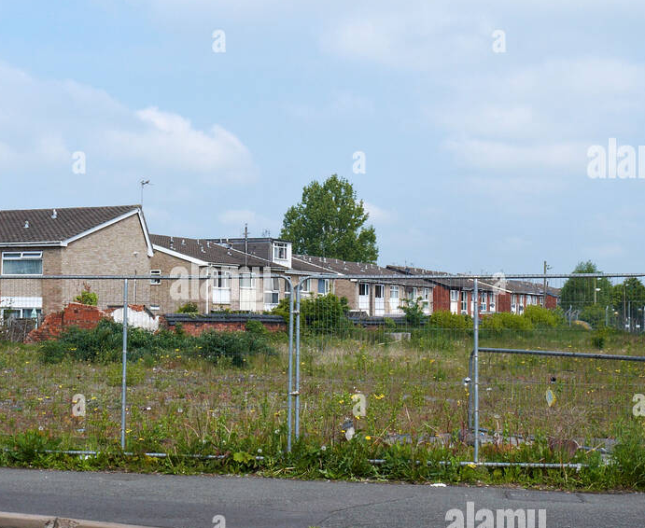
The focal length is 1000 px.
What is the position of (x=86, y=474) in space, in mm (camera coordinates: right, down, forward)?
(-2693, 2404, 11144)

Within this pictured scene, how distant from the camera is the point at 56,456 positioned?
11.8m

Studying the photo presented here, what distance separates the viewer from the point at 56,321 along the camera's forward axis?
1291 cm

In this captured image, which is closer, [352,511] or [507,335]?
[352,511]

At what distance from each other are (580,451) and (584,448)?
7cm

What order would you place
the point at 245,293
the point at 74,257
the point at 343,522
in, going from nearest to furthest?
the point at 343,522 → the point at 245,293 → the point at 74,257

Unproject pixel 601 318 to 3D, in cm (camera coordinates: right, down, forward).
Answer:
(305, 61, 1138)

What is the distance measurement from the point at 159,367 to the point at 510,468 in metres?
4.27

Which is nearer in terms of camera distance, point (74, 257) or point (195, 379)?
point (195, 379)

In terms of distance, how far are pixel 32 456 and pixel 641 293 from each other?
723cm

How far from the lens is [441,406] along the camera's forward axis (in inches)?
452

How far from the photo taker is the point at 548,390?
36.9 feet

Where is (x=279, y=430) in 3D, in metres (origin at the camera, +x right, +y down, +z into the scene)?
(-0.50, 1.95, 11.67)

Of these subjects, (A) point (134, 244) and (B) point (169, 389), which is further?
(A) point (134, 244)

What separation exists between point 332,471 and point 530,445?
2.20 meters

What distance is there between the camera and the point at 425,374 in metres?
11.4

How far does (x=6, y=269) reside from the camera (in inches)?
2078

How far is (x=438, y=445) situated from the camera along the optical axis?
11.4 metres

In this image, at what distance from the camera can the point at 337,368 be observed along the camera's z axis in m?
11.6

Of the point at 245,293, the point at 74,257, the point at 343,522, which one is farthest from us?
the point at 74,257

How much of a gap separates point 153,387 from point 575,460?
4.87 metres

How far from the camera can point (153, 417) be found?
11946 mm

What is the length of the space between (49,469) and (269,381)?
282 cm
